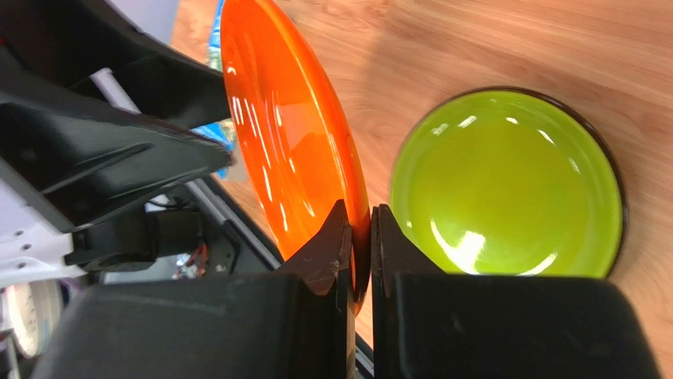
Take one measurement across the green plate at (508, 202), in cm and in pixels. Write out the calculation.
True size ≈ 14.7 cm
Edges: (392, 177), (620, 184)
Size in pixels = √((620 - 392)² + (184 - 177)²) = 228 px
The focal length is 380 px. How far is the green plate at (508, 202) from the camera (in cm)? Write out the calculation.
Distance = focal length · true size / size in pixels = 380 · 14.7 / 228 = 24.5 cm
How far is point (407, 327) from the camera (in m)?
0.032
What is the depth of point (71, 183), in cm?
16.8
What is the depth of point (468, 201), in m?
0.265
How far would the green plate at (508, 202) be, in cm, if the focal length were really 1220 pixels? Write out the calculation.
Distance = focal length · true size / size in pixels = 1220 · 14.7 / 228 = 78.7 cm
